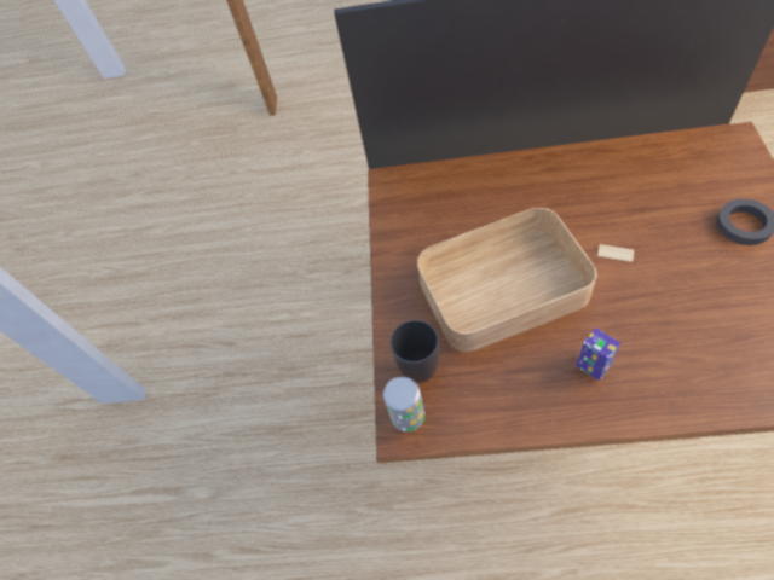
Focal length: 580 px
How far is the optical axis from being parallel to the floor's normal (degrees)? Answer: 34
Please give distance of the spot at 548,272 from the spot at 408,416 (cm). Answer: 47.5
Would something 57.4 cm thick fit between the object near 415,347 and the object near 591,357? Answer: No
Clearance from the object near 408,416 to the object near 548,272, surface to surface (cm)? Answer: 14.3
